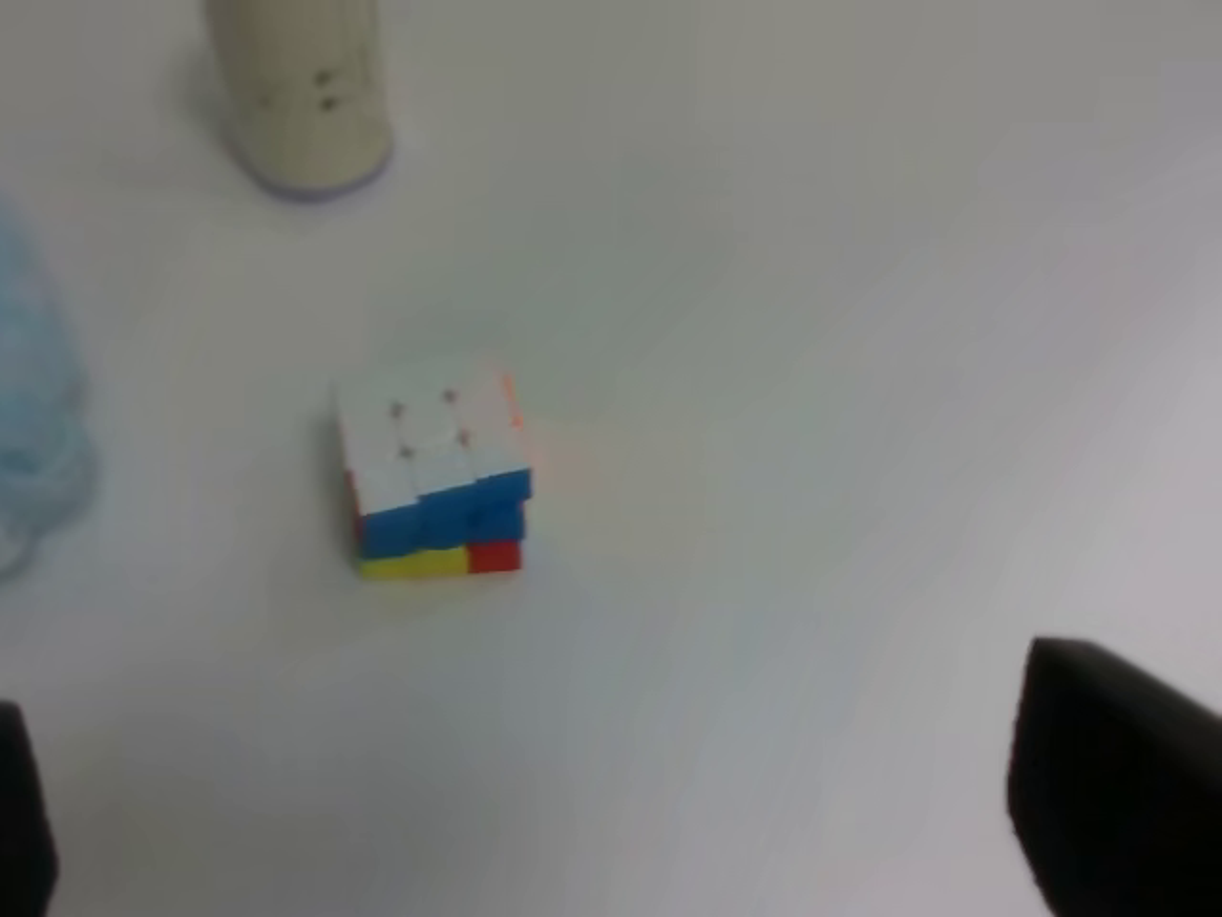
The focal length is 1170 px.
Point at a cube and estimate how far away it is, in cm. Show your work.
Location: (436, 469)
Opposite edges: (422, 367), (454, 573)
Apparent span = √((454 - 422)² + (573 - 367)²) = 208 px
Real span ≈ 7.7 cm
Depth = focal length · real span / apparent span = 1170 · 7.7 / 208 = 43.3 cm
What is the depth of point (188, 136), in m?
0.568
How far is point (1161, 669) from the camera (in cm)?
42.4
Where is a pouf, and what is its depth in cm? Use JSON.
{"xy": [35, 409], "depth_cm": 43.5}
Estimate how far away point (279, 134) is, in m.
0.508
